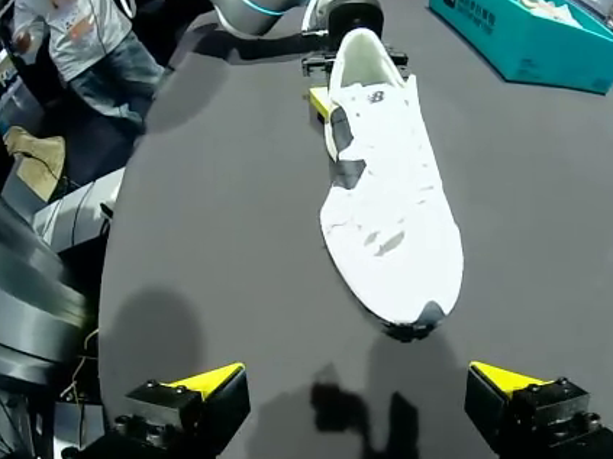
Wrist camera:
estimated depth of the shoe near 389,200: 22 cm
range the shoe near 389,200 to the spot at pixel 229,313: 17 cm
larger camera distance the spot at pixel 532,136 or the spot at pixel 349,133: the spot at pixel 532,136
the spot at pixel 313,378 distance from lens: 23 cm
